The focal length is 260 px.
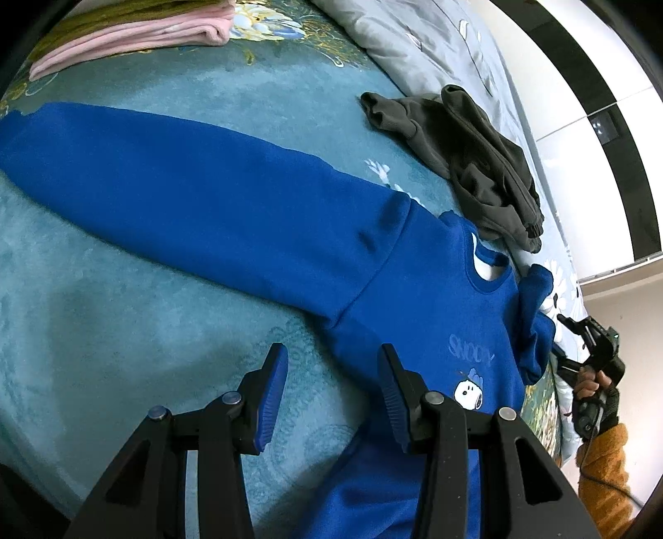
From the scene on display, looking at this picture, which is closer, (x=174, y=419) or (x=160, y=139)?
(x=174, y=419)

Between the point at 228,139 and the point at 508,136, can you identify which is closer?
the point at 228,139

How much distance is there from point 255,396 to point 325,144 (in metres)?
0.226

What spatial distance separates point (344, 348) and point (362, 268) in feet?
0.195

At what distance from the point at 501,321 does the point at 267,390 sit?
0.321 metres

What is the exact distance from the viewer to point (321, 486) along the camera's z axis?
0.455 ft

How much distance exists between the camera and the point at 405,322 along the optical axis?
0.200 metres

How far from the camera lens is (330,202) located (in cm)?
19.0

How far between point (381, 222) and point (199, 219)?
0.139m

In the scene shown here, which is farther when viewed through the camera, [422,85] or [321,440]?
[422,85]

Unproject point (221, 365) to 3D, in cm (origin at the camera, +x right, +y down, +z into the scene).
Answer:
(-6.5, 4.7, 13.6)

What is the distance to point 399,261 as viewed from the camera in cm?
20.2

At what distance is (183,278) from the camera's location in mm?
136

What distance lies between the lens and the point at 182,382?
0.122m

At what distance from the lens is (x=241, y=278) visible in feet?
0.478

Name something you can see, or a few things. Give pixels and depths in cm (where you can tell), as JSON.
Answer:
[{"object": "teal bed cover", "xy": [103, 331]}, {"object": "blue Snoopy sweatshirt", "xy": [414, 299], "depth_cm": 20.9}, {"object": "crumpled dark grey garment", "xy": [476, 165], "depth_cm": 29.9}]

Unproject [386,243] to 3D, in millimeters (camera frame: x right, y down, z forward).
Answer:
(44, -33, 195)

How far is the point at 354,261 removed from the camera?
18.3cm
